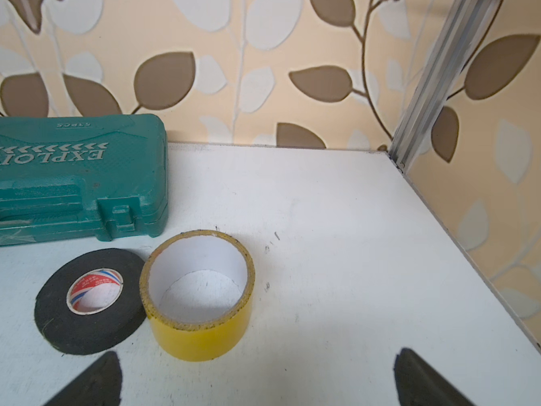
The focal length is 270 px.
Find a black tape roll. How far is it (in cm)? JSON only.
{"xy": [81, 333], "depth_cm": 21.0}
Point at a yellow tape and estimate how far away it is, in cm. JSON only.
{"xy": [202, 341], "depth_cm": 19.9}
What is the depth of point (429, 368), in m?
0.078
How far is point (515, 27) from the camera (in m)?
0.320
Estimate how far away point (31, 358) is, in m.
0.213
